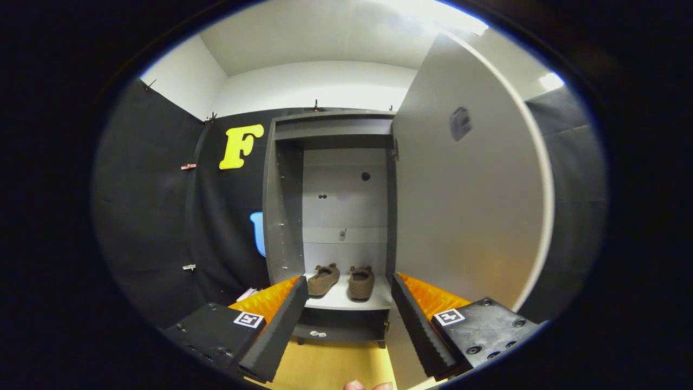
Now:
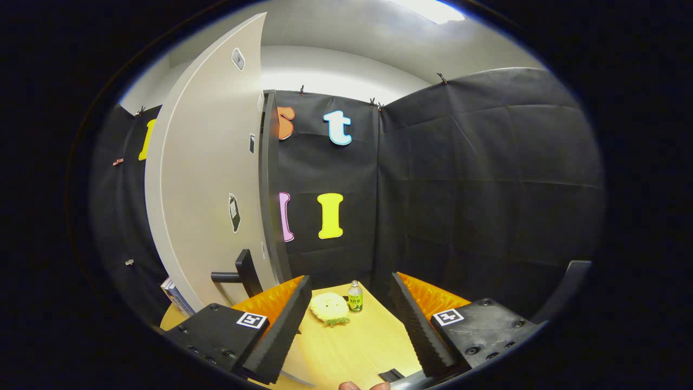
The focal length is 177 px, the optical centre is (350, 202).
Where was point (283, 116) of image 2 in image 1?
hidden
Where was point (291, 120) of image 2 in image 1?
hidden
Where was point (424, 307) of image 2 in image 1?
on the gripper
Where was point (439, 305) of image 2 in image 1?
on the gripper
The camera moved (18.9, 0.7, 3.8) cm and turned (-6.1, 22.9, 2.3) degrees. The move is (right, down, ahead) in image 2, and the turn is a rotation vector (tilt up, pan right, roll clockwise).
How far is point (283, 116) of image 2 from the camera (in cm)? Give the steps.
In image 1: hidden, so can't triangulate
Depth by eye ≈ 87.8 cm
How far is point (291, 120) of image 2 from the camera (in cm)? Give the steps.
In image 1: hidden, so can't triangulate
Depth by eye ≈ 90.4 cm
